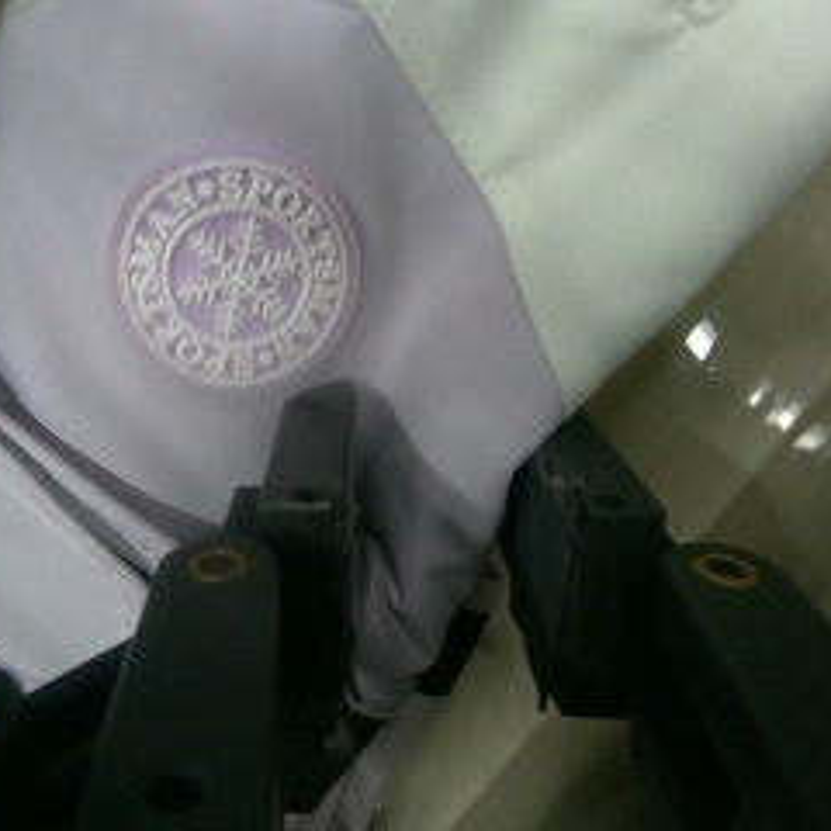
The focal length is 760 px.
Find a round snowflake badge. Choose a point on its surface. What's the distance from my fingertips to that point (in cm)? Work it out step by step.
Where the fingertips would meet: pixel (411, 458), depth ≈ 11.2 cm
Round snowflake badge: pixel (233, 233), depth ≈ 8.5 cm
Ahead = object depth - fingertip depth = 8.5 - 11.2 = -2.7 cm
Right of the fingertips ≈ -2.2 cm
Down from the fingertips ≈ -2.7 cm
Straight-line distance = sqrt(ahead^2 + right^2 + down^2) = sqrt((-2.7)^2 + (-2.2)^2 + (-2.7)^2) = 4.4 cm
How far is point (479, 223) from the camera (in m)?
0.084
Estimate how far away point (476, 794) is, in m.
0.146
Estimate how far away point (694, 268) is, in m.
0.086
